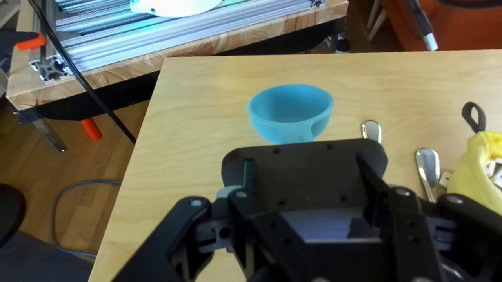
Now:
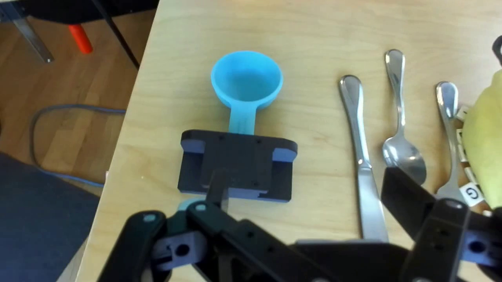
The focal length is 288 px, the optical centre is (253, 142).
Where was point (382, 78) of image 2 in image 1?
hidden
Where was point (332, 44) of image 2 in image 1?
hidden
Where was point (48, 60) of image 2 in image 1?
[62, 150]
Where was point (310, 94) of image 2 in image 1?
hidden
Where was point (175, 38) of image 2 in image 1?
[164, 130]
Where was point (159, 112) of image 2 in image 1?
[145, 204]
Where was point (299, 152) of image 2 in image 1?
hidden
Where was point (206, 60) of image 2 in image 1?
[190, 149]
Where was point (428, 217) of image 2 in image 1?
on the gripper
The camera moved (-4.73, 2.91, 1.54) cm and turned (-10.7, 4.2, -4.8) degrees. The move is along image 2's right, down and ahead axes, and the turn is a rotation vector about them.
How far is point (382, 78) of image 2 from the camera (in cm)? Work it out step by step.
In image 1: hidden, so can't triangulate
Estimated depth ~ 33.9 cm
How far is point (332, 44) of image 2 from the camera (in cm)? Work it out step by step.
In image 1: hidden, so can't triangulate
Estimated depth ~ 36.1 cm
